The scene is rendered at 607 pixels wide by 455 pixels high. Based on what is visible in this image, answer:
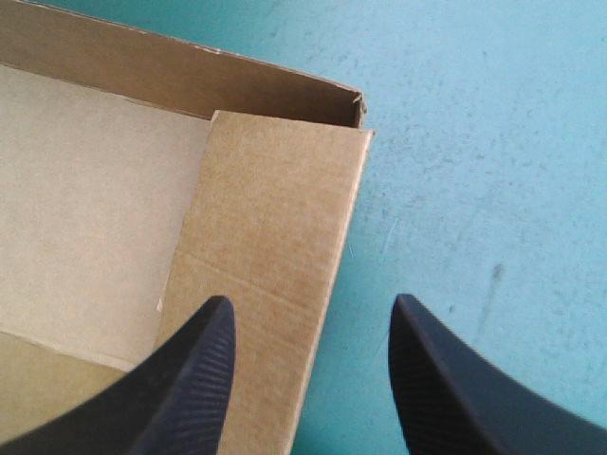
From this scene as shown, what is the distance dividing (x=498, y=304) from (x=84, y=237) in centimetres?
27.6

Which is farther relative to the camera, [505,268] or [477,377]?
[505,268]

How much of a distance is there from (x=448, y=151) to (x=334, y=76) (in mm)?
91

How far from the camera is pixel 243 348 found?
8.15 inches

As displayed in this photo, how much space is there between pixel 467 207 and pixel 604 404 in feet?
0.489

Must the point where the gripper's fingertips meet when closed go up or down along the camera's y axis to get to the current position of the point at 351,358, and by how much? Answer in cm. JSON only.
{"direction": "down", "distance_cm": 6.8}

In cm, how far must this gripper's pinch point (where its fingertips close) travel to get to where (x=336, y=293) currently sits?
19.0

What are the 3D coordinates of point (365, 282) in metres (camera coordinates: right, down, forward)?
(0.042, 0.051, 0.309)

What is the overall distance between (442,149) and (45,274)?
0.913 feet

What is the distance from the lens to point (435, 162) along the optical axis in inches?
12.27

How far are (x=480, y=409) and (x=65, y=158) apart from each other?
32.1 cm

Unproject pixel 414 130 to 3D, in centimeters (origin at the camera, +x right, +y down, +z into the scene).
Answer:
(7.5, -5.0, 31.4)

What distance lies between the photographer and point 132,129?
0.321 metres

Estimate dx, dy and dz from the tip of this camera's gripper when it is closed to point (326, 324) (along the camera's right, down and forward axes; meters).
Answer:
(0.015, 0.046, 0.187)

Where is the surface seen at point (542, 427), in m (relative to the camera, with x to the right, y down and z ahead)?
(0.033, 0.031, 0.065)

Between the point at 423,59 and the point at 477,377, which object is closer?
the point at 477,377

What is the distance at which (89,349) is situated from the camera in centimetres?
31.2

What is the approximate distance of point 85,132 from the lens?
1.059ft

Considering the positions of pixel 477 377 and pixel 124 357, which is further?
pixel 124 357

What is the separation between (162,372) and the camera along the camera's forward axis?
0.083 metres

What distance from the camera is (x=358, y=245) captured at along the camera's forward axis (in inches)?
12.25

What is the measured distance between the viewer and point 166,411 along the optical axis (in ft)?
0.232

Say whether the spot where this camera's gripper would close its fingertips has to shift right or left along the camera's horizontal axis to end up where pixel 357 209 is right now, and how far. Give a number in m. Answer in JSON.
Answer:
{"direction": "right", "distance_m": 0.035}

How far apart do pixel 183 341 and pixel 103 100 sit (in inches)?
10.80

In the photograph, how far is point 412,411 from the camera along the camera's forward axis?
0.329 feet
